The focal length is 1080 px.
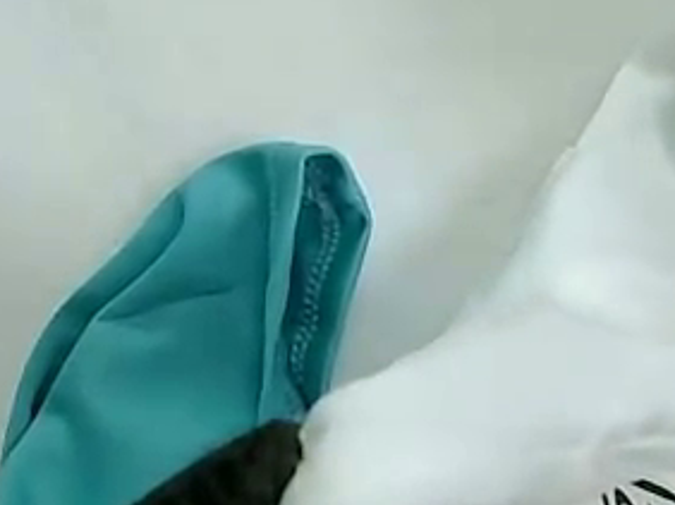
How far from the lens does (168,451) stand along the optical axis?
0.25 m

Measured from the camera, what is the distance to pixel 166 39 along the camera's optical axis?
28.1cm

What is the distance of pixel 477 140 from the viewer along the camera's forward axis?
0.861ft

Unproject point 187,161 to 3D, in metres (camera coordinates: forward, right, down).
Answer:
(0.280, -0.038, -0.023)

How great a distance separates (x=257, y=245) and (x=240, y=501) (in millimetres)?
146

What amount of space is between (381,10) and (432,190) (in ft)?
0.15

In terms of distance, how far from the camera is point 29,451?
0.27 metres

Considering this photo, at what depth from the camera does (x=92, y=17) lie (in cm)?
28.5

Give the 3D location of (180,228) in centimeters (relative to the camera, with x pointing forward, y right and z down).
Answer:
(26.0, -3.7, -0.6)

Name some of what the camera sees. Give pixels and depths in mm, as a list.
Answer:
- teal shirt (163, 379): 261 mm

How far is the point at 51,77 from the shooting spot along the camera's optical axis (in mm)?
289

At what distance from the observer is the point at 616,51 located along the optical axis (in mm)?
253

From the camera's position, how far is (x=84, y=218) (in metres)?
0.29

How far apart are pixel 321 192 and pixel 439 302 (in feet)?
0.14

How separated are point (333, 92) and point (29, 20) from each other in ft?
0.28
